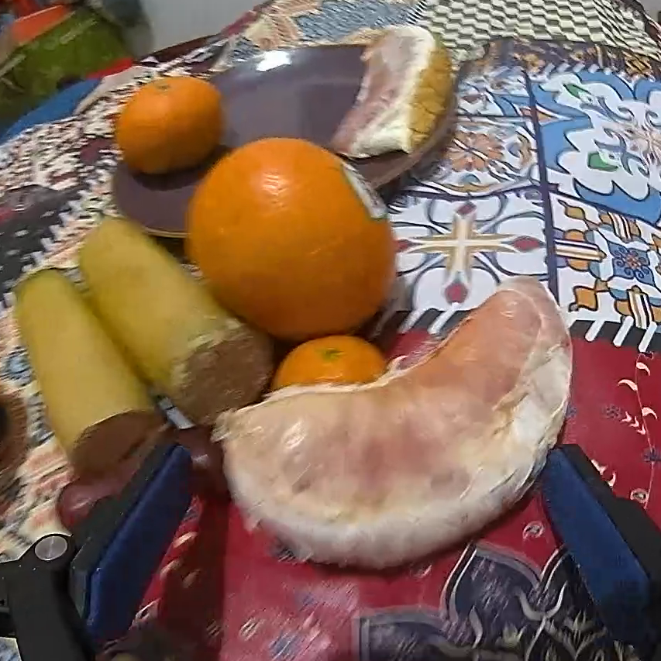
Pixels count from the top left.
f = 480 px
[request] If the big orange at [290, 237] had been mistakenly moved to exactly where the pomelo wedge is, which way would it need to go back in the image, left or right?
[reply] left
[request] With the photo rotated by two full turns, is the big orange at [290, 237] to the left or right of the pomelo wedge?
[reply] left
